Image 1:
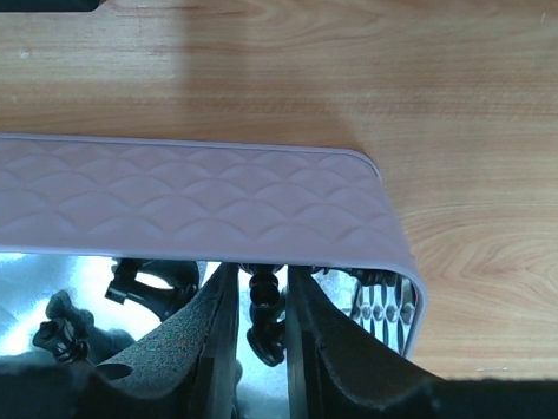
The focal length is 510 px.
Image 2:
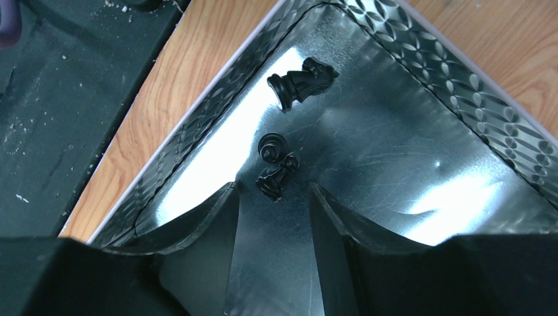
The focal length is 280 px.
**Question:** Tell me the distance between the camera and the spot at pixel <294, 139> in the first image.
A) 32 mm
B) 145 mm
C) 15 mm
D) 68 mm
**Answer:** B

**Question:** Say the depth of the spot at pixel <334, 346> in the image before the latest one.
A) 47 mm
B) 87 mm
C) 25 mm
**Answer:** B

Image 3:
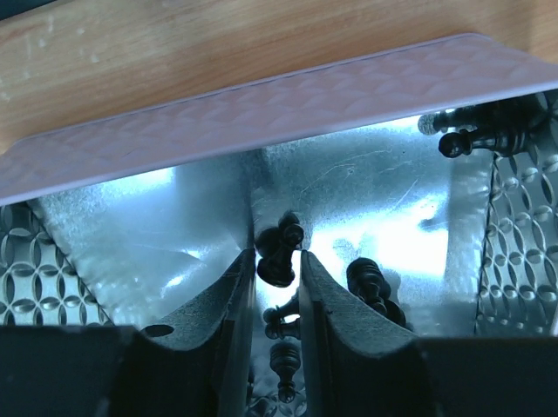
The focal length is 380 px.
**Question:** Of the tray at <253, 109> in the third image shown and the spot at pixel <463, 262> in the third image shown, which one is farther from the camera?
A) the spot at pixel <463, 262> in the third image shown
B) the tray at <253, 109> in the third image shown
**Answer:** A

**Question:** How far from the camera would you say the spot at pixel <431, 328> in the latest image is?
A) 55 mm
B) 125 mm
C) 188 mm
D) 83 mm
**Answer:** C

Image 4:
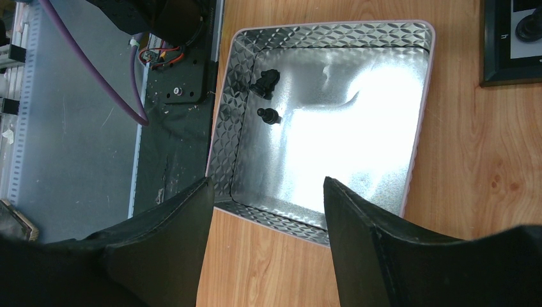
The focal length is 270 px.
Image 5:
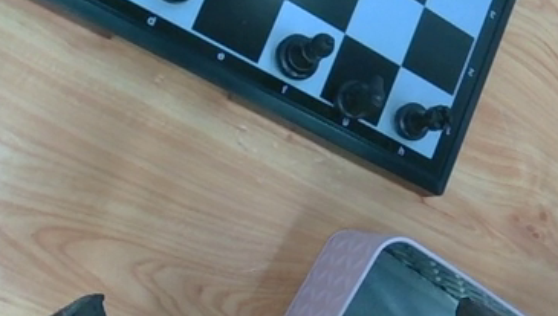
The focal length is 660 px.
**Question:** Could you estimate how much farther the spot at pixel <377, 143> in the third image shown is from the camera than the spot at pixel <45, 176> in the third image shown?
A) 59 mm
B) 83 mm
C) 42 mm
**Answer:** C

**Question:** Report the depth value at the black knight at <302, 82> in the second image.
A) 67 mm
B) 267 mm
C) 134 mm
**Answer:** C

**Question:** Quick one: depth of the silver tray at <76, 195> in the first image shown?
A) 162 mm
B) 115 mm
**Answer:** B

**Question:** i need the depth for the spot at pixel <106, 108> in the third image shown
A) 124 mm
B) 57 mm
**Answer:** A

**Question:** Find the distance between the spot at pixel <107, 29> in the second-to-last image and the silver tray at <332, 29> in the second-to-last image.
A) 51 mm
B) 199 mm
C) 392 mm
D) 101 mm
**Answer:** C

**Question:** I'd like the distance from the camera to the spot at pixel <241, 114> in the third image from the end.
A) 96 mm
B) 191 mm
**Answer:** A

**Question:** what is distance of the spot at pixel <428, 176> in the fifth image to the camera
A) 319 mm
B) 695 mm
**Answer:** A

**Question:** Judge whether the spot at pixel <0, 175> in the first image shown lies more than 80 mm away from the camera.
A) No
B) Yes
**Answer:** B

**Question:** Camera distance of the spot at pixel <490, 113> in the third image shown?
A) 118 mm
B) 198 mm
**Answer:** A

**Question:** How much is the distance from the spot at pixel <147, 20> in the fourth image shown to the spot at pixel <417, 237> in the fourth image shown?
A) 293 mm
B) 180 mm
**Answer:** A

